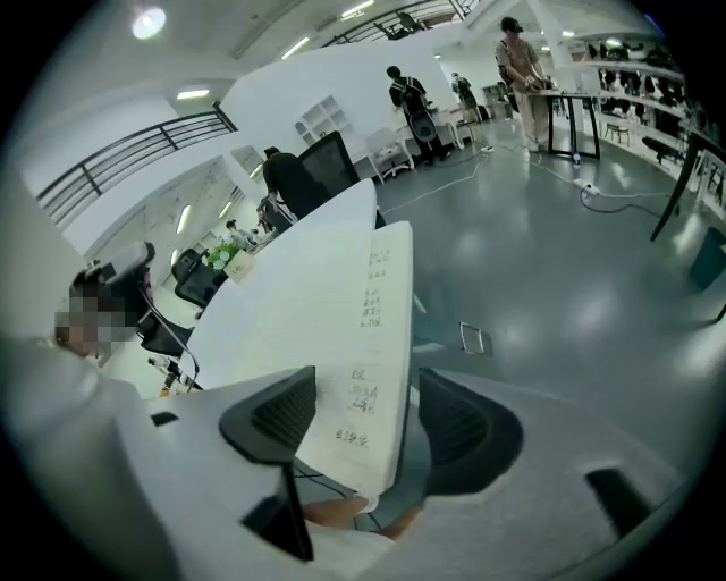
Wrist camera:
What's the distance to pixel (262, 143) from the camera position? About 8.9 feet from the camera.
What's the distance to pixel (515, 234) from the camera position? About 3.0 feet from the camera.
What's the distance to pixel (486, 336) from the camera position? About 2.3 feet from the camera.
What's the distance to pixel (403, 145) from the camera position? About 7.9 feet from the camera.
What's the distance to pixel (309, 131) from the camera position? About 8.2 feet from the camera.
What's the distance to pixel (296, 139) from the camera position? About 8.6 feet from the camera.
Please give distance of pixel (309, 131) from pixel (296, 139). It comes to 1.1 feet.
